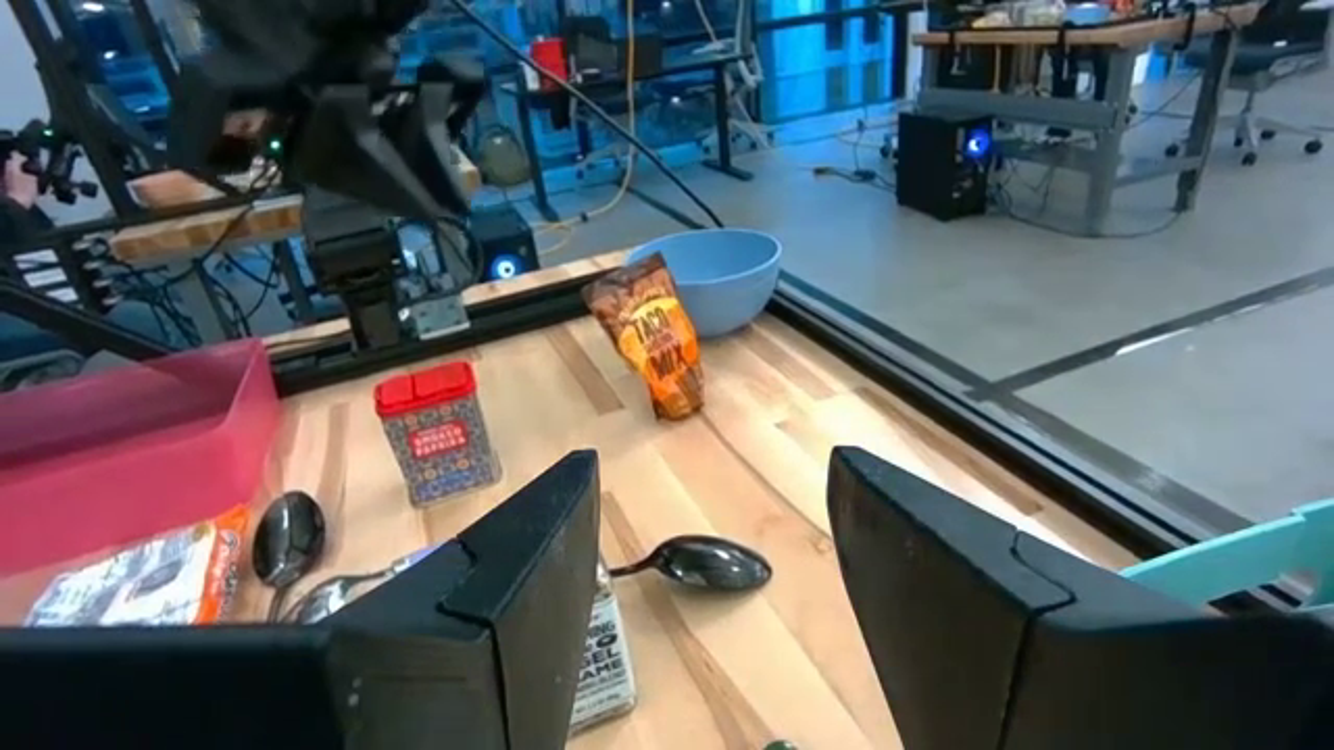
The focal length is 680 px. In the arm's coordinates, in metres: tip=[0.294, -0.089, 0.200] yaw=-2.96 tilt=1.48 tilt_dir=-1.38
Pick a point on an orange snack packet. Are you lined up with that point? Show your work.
Orange snack packet: at (632, 298)
Spot straight below the gripper: below the picture
Error right in the picture ≈ -0.050 m
Error up in the picture ≈ 0.391 m
Picture right, in the arm's axes = (cos(yaw), sin(yaw)) = (cos(-2.96), sin(-2.96)) = (-0.984, -0.181)
Picture up, in the arm's axes = (-sin(yaw), cos(yaw)) = (0.181, -0.984)
Move = error right * picture right + error up * picture up = -0.050 * (-0.984, -0.181) + 0.391 * (0.181, -0.984) = (0.120, -0.376) m
Target = tip + move = (0.294, -0.089) + (0.120, -0.376) = (0.414, -0.465) m
Length of the move = sqrt(0.120^2 + (-0.376)^2) = 0.395 m
Lined up (within 0.02 m)? 0.395 >= 0.02, so no
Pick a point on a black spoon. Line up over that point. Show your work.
Black spoon: at (288, 534)
Spot straight below the gripper: below the picture
Error right in the picture ≈ -0.278 m
Error up in the picture ≈ 0.247 m
Picture right, in the arm's axes = (cos(yaw), sin(yaw)) = (cos(-2.96), sin(-2.96)) = (-0.984, -0.181)
Picture up, in the arm's axes = (-sin(yaw), cos(yaw)) = (0.181, -0.984)
Move = error right * picture right + error up * picture up = -0.278 * (-0.984, -0.181) + 0.247 * (0.181, -0.984) = (0.318, -0.193) m
Target = tip + move = (0.294, -0.089) + (0.318, -0.193) = (0.612, -0.282) m
Length of the move = sqrt(0.318^2 + (-0.193)^2) = 0.372 m
Lined up before the move (within 0.02 m)? 0.372 >= 0.02, so no
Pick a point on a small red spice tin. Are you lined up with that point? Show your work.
Small red spice tin: at (428, 407)
Spot straight below the gripper: below the picture
Error right in the picture ≈ -0.186 m
Error up in the picture ≈ 0.299 m
Picture right, in the arm's axes = (cos(yaw), sin(yaw)) = (cos(-2.96), sin(-2.96)) = (-0.984, -0.181)
Picture up, in the arm's axes = (-sin(yaw), cos(yaw)) = (0.181, -0.984)
Move = error right * picture right + error up * picture up = -0.186 * (-0.984, -0.181) + 0.299 * (0.181, -0.984) = (0.237, -0.261) m
Target = tip + move = (0.294, -0.089) + (0.237, -0.261) = (0.531, -0.350) m
Length of the move = sqrt(0.237^2 + (-0.261)^2) = 0.353 m
Lined up (within 0.02 m)? 0.353 >= 0.02, so no
